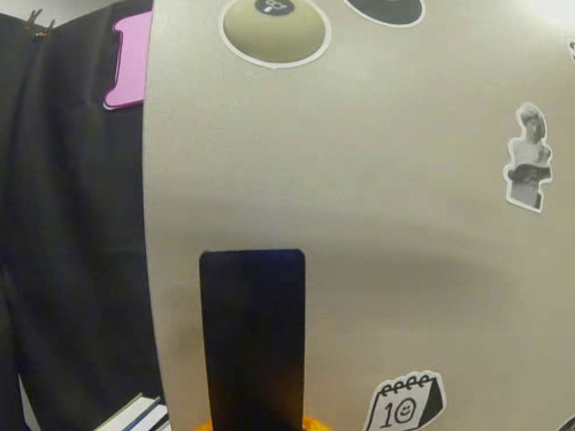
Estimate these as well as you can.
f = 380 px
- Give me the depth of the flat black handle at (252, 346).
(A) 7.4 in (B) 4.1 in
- (B)
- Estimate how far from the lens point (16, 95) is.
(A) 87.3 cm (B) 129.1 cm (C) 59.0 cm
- (C)
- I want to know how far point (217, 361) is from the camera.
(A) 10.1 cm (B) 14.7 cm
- (A)
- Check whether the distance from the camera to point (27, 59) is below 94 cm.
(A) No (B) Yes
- (B)
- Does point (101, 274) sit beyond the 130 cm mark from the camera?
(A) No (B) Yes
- (A)
